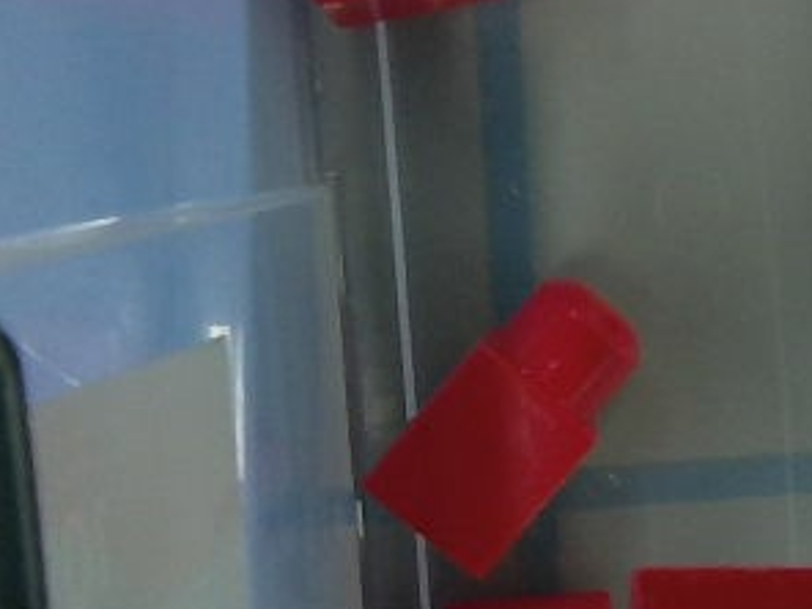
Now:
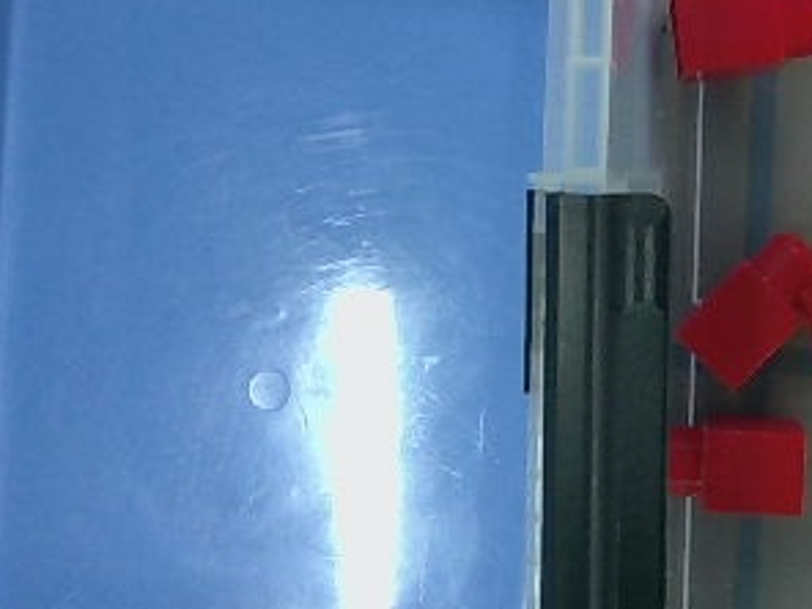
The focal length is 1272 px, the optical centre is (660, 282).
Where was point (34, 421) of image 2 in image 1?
out of view
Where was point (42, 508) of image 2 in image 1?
out of view
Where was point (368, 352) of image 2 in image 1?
out of view
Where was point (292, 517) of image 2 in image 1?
out of view
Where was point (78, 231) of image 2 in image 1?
out of view
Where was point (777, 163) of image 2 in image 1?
[534, 155]
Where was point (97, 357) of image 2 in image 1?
out of view
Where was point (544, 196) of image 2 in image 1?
out of view
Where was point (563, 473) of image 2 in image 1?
out of view
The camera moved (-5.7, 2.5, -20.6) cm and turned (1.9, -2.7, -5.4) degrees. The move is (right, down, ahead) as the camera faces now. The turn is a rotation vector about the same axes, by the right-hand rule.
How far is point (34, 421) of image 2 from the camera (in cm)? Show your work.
In image 1: out of view, so can't triangulate
Estimated depth ≈ 49.3 cm
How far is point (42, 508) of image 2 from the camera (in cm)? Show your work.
In image 1: out of view, so can't triangulate
Estimated depth ≈ 49.5 cm
